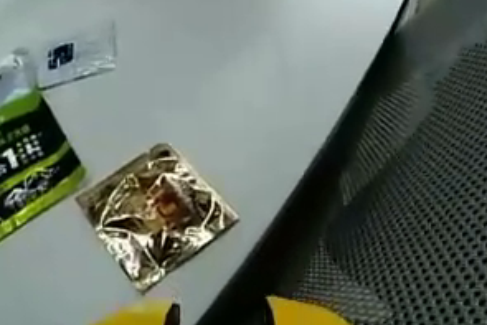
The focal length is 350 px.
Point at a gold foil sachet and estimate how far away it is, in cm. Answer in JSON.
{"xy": [156, 213], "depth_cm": 17.3}
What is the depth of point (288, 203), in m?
0.175
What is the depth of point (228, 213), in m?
0.171
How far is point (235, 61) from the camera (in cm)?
23.3
